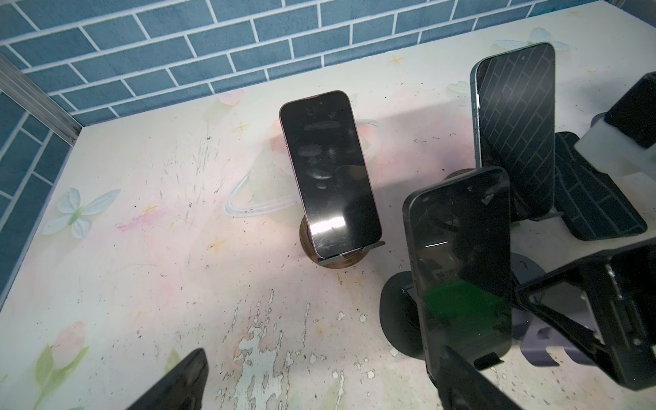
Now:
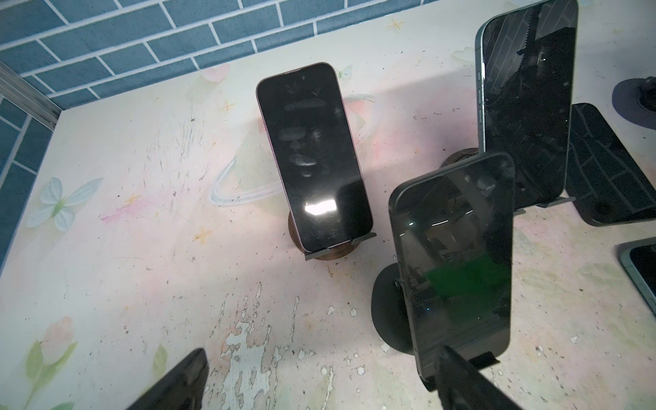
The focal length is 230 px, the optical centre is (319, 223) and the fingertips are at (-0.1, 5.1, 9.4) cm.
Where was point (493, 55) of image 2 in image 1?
[483, 88]
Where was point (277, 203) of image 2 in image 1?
[288, 215]
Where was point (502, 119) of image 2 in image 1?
[494, 143]
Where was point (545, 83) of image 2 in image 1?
[530, 114]
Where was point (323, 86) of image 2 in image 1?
[338, 110]
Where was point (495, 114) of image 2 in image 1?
[488, 139]
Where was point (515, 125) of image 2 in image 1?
[506, 150]
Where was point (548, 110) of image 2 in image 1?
[534, 137]
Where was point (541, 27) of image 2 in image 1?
[524, 66]
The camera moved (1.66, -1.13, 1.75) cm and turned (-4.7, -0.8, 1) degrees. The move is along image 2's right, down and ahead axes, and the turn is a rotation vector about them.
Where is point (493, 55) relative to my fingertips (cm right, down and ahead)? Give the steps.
In image 1: (483, 88)
Lens distortion: small
Corrected for the turn = (483, 88) rotated by (4.7, 0.8, -1) degrees = (494, 57)
Parallax in y = 57 - 55 = 2 px, too small to triangulate
Estimated depth ≈ 17.5 cm
Right of the camera ≈ 13.3 cm
Down from the camera ≈ -12.0 cm
From the fingertips = (right, down, depth) - fingertips = (13.3, -12.0, 17.5) - (-0.1, 5.1, 9.4) = (13.4, -17.1, 8.1) cm
Between the fingers? no
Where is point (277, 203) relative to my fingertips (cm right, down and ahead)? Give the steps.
In image 1: (288, 215)
Lens distortion: small
Corrected for the turn = (288, 215) rotated by (4.7, 0.8, -1) degrees = (291, 197)
Parallax in x = 291 - 277 = 14 px
Pixels from centre = 291 - 319 = -28 px
Depth = (focal length × move right - pixels from centre × move ahead) / parallax = (230 × 1.66 - (-28) × 1.75) / 14 = (381.8 - (-49)) / 14 = 430.8 / 14 = 30.8 cm
Right of the camera ≈ -5.6 cm
Down from the camera ≈ -2.5 cm
From the fingertips = (right, down, depth) - fingertips = (-5.6, -2.5, 30.8) - (-0.1, 5.1, 9.4) = (-5.5, -7.6, 21.4) cm
Between the fingers? no
